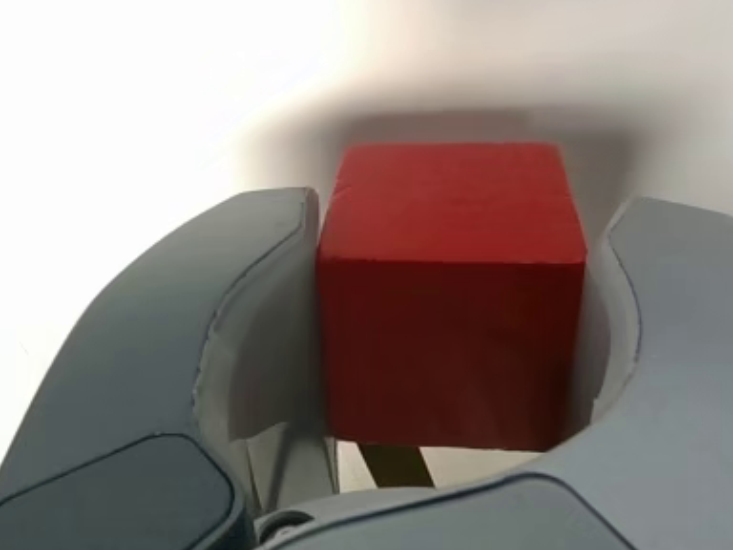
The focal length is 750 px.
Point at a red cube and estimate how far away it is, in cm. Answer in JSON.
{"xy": [449, 254], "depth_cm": 10.5}
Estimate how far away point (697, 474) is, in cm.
6.1
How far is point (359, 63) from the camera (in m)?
0.16
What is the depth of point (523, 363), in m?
0.11
